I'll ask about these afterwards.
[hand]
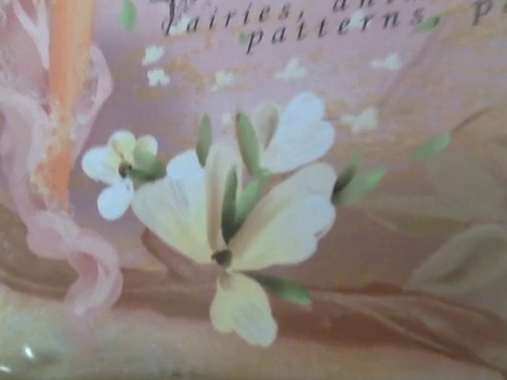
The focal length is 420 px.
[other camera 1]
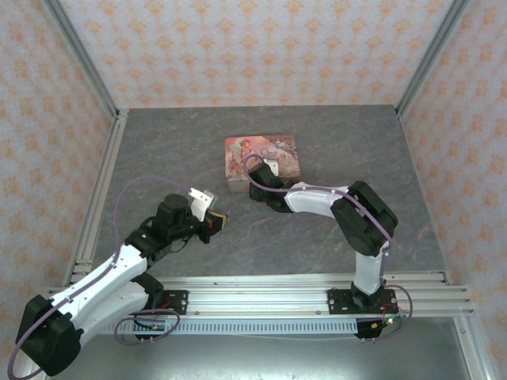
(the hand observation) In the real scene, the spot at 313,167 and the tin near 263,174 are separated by 0.6 cm, point to point.
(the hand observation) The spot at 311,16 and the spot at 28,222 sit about 4.9 cm from each other.
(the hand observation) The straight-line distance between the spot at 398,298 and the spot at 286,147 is 2.3 cm.
